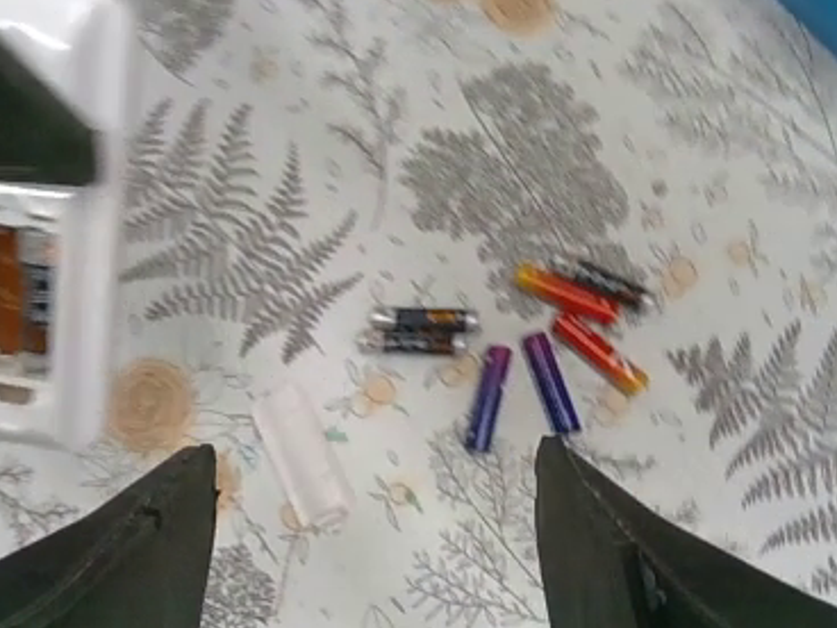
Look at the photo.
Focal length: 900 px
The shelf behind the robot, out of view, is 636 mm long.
Let me know the length of the short white plastic strip at <296, 456>. approx. 5.9 centimeters
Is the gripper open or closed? Open
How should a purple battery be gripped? Gently, across its narrow sides
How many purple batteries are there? Two
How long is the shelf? 636 mm
